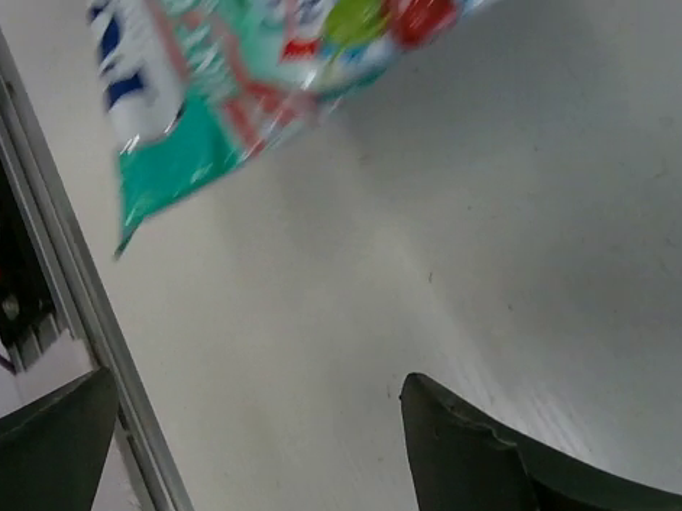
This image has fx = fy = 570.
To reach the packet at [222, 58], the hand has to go left.
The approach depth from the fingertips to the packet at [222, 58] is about 0.079 m.
